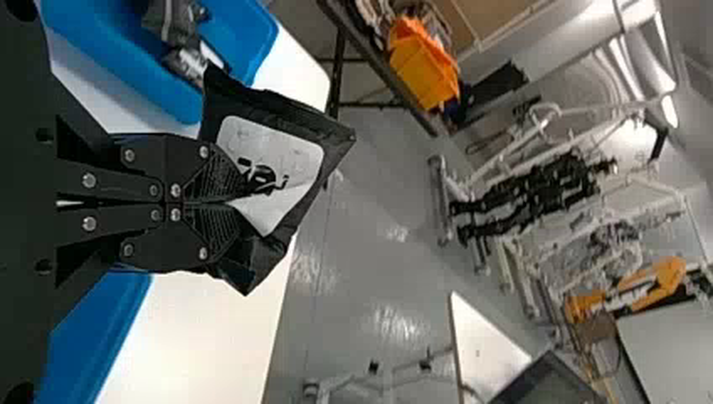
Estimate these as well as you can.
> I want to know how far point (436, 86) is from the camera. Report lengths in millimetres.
1490
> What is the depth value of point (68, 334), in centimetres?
29
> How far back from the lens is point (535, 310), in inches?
161
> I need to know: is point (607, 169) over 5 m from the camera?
No
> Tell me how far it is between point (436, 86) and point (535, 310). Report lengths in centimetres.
352
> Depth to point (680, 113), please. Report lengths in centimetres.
493
